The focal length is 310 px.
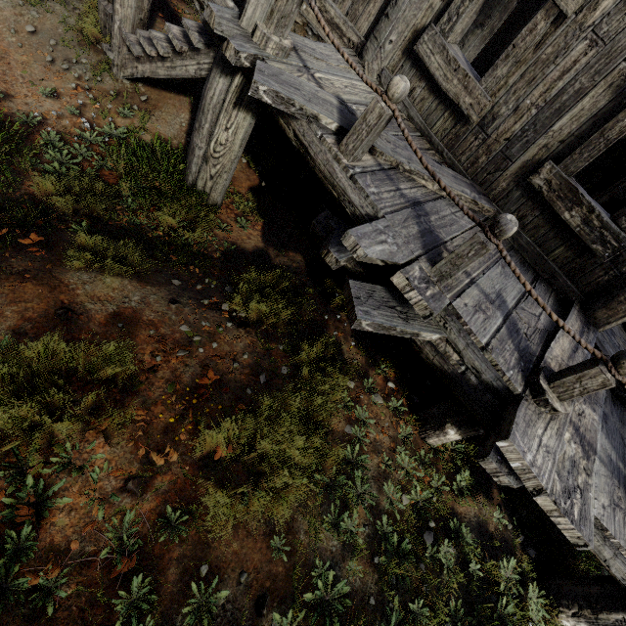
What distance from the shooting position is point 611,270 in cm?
391

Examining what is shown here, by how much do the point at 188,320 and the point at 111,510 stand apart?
5.65 ft

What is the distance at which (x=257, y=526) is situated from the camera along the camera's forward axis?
2.27 metres

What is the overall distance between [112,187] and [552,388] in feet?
18.6

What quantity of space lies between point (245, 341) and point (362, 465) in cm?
180

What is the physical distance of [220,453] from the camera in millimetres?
2498

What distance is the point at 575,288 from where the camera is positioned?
4.18 m

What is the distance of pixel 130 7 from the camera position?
4395 mm

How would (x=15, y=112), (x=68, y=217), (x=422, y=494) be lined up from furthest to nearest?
(x=15, y=112) > (x=68, y=217) > (x=422, y=494)

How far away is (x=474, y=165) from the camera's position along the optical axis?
14.4 feet

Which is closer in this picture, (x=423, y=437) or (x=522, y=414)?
(x=522, y=414)

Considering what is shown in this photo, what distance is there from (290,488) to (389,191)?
302cm

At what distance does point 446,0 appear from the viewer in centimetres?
404

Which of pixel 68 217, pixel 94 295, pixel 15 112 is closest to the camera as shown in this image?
pixel 94 295

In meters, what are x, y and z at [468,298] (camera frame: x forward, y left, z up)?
(3.12, -1.55, 0.14)

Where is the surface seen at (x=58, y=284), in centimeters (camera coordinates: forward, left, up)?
(284, 231, 26)

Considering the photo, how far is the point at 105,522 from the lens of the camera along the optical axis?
2.03 metres

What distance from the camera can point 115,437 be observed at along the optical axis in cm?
222

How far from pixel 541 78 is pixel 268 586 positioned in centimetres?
586

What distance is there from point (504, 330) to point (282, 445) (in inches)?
97.5

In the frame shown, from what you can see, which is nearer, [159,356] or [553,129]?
[159,356]

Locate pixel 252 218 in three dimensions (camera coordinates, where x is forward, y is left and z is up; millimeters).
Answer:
(5465, 1050, 1648)

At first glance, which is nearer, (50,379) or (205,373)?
(50,379)
